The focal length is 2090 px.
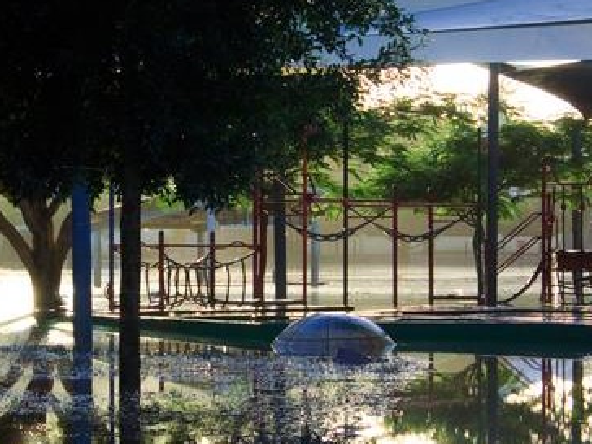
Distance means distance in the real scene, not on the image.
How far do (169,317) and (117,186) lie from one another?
37.8 ft

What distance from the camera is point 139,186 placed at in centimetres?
1629

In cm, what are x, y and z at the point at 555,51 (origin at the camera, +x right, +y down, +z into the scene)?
(379, -250, 3086)

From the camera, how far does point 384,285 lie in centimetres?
5549

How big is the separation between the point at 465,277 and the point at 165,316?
36.8m

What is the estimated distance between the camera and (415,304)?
36036mm

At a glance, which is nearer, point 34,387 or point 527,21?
point 34,387

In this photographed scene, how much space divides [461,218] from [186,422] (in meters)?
23.6

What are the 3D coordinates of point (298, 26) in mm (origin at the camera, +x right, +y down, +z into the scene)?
(19, -1565, 16807)

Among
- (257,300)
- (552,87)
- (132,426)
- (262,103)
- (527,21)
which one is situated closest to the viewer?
(132,426)

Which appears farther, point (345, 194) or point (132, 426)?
point (345, 194)

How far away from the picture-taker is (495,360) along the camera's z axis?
21.6 metres

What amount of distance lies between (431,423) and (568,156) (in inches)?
1387

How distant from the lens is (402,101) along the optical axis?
5043 centimetres

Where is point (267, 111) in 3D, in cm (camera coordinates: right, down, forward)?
(-22, -87, 1642)

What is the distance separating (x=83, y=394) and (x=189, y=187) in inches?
71.4

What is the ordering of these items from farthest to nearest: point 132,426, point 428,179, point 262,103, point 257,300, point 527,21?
1. point 428,179
2. point 257,300
3. point 527,21
4. point 262,103
5. point 132,426

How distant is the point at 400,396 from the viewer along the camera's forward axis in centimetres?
1610

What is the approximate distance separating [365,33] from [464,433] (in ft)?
16.4

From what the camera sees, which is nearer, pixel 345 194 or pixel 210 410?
pixel 210 410

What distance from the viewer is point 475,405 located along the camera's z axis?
1538cm

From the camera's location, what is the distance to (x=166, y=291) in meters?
34.3

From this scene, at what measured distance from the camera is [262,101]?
53.5 ft
